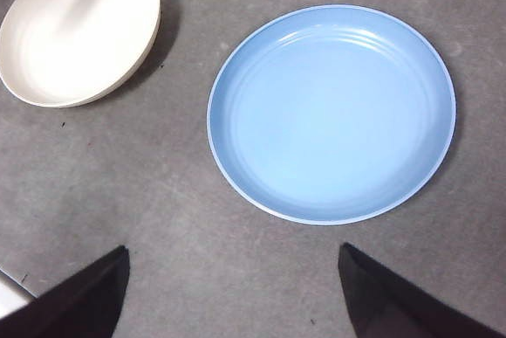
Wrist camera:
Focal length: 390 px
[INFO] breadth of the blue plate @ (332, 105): 20.0 centimetres
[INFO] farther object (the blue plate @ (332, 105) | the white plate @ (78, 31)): the white plate
